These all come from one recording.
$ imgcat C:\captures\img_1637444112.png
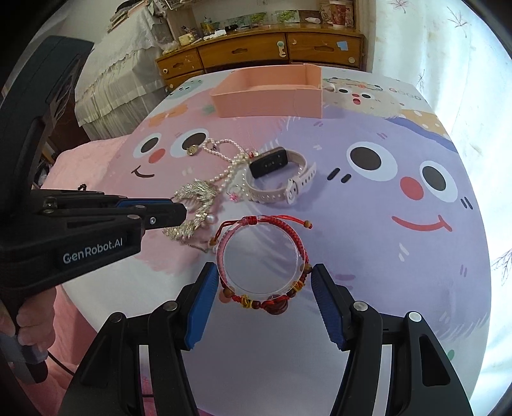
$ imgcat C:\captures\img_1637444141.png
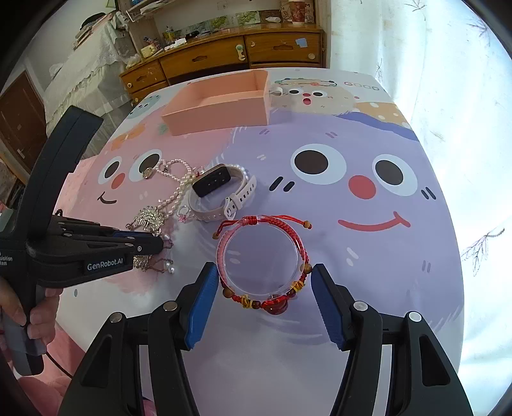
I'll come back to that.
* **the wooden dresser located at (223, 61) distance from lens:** 72 cm
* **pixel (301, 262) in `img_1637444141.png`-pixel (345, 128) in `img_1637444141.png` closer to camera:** pixel (301, 262) in `img_1637444141.png`
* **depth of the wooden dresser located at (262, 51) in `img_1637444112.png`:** 70 cm
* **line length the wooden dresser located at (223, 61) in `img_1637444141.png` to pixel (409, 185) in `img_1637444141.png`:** 99 cm
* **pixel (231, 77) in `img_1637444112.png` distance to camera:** 31 cm
